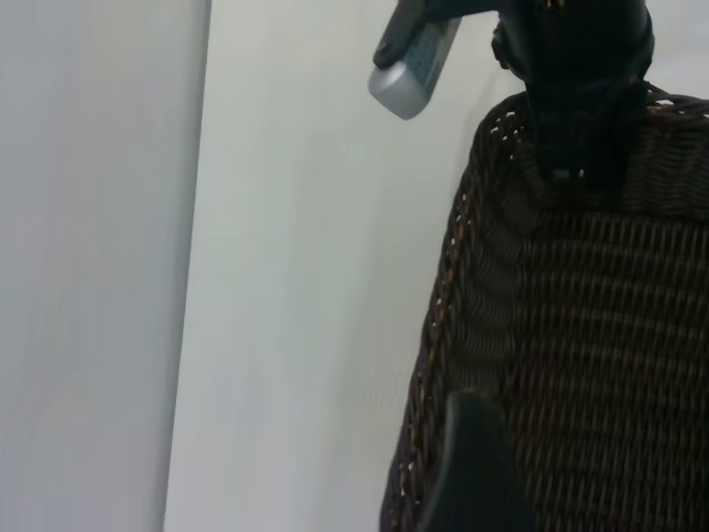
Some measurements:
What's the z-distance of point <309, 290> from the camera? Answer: approx. 576 millimetres
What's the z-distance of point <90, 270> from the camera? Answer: approx. 557 millimetres
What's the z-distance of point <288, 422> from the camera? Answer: approx. 573 millimetres
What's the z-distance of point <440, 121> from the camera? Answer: approx. 550 millimetres
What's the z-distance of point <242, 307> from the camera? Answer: approx. 598 millimetres
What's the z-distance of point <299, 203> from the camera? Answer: approx. 587 millimetres
